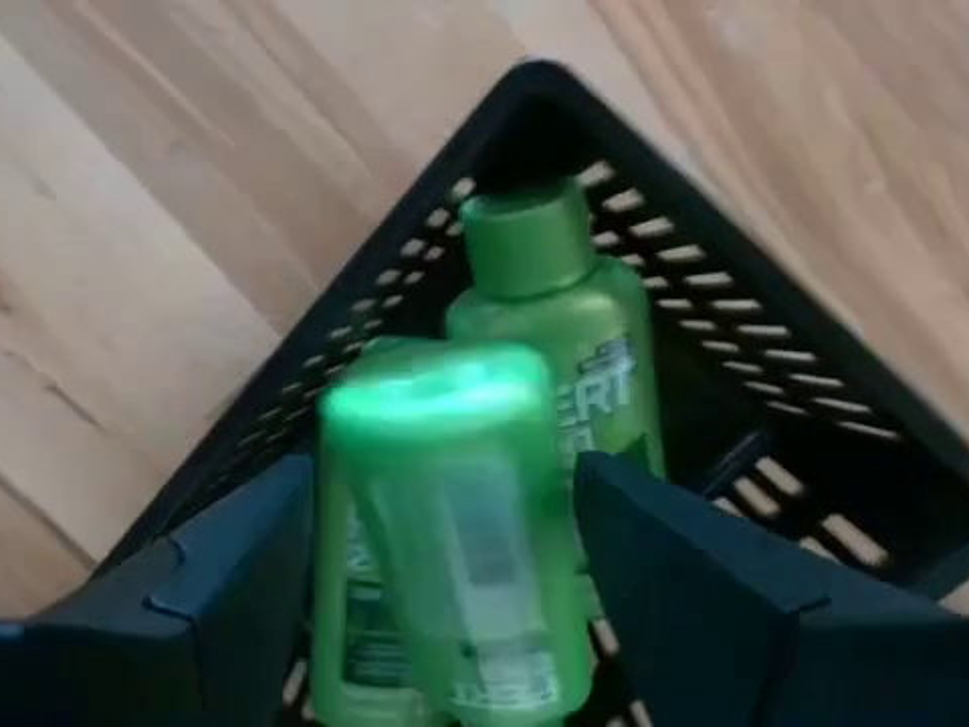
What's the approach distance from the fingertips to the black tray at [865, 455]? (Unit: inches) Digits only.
0.5
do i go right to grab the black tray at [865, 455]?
Yes
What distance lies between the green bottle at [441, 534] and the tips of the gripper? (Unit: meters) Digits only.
0.010
